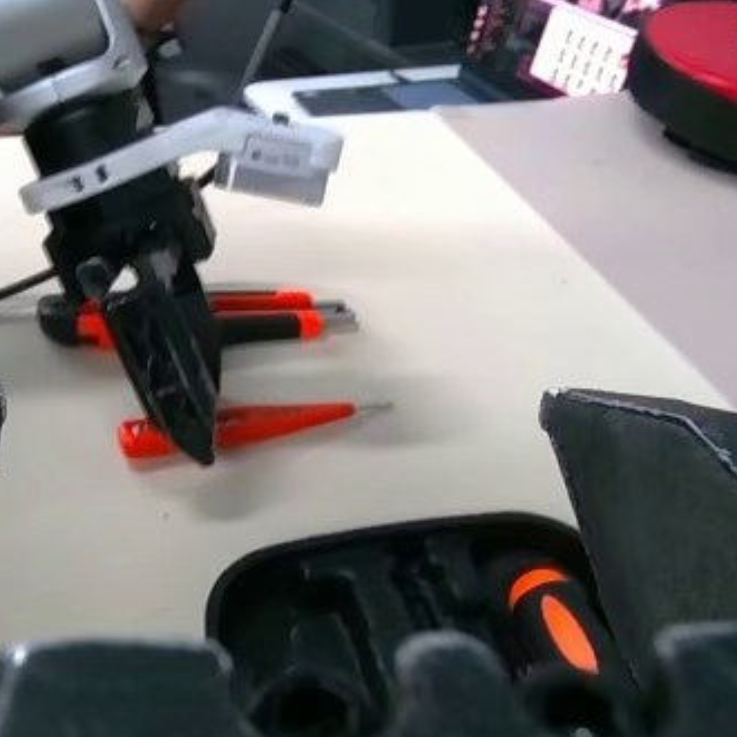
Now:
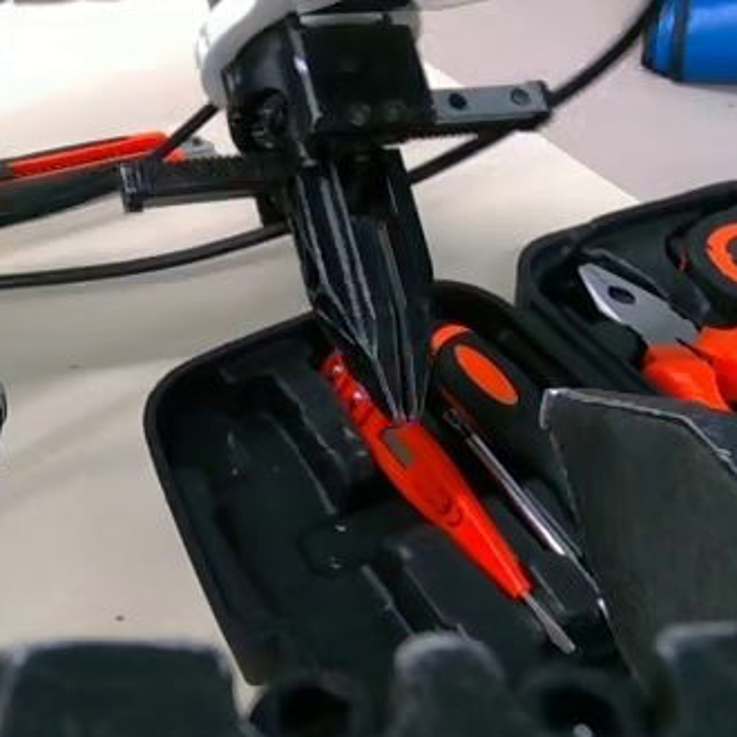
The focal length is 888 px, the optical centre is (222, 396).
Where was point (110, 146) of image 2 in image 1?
[255, 299]
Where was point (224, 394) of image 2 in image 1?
[298, 590]
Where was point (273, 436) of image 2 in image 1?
[338, 644]
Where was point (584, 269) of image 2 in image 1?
hidden
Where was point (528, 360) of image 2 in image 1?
hidden
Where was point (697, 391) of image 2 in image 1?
out of view
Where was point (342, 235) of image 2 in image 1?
moved
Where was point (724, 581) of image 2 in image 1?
on the gripper
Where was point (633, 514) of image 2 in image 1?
on the gripper
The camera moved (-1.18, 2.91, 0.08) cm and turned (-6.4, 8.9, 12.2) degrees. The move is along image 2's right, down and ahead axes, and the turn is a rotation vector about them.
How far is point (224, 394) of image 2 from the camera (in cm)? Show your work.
Same point in image 1: (298, 590)
Lens distortion: small
Without the rotation = (298, 590) rotated by (6.4, -8.9, -12.2) degrees = (189, 483)
Disparity in y = 483 - 394 = 89 px
Pixels from centre = 483 - 396 = 87 px
Depth = (focal length * move down - pixels from centre * move ahead) / disparity = (888 * 2.91 - 87 * 0.08) / 89 = (2584.08 - 6.96) / 89 = 2577.12 / 89 = 29.0 cm
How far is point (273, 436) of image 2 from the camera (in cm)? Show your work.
Same point in image 1: (338, 644)
Lens distortion: small
Without the rotation = (338, 644) rotated by (6.4, -8.9, -12.2) degrees = (237, 524)
Disparity in y = 524 - 436 = 88 px
Pixels from centre = 524 - 396 = 128 px
Depth = (focal length * move down - pixels from centre * move ahead) / disparity = (888 * 2.91 - 128 * 0.08) / 88 = (2584.08 - 10.24) / 88 = 2573.84 / 88 = 29.2 cm
